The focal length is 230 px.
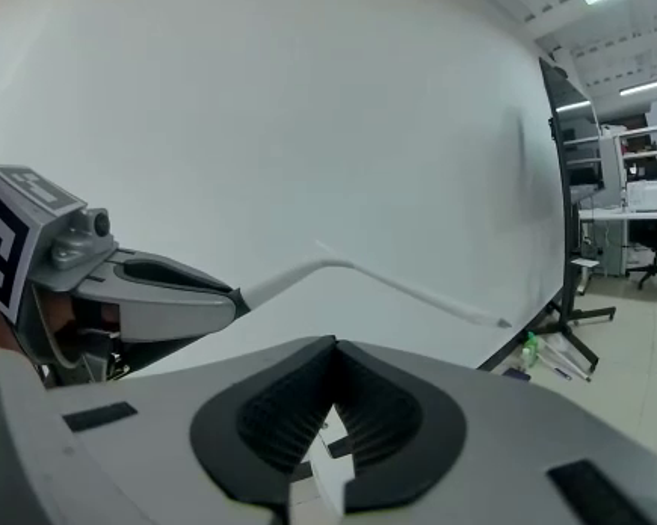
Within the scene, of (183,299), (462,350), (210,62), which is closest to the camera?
(183,299)

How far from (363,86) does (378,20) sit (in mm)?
412

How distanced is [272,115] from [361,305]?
2.359ft

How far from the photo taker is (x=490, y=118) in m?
0.954

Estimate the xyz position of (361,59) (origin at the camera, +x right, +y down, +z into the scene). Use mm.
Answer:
(122, -786, 674)

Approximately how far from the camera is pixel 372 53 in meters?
0.682

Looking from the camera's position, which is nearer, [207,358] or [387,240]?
[207,358]

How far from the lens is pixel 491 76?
93.4cm

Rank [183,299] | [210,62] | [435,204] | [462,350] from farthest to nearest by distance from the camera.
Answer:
[462,350]
[435,204]
[210,62]
[183,299]

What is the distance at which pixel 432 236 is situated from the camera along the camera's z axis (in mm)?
898

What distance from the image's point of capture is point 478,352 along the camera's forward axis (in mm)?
1124

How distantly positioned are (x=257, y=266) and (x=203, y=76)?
63.5 centimetres

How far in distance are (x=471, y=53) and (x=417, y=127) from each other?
0.816m

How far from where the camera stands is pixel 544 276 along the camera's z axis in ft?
4.456

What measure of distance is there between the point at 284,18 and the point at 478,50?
1.220 metres

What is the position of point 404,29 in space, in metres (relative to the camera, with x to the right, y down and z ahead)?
(0.346, -1.079, 0.703)

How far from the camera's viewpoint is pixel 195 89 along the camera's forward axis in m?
0.531

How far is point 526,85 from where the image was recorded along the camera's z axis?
108.9 cm

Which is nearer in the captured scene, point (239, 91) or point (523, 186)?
point (239, 91)

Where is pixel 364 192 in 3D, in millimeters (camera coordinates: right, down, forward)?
(127, -245, 766)

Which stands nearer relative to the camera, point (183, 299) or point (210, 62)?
point (183, 299)

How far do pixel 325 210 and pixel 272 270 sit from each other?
0.844 feet

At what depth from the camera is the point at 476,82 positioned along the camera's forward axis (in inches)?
35.02
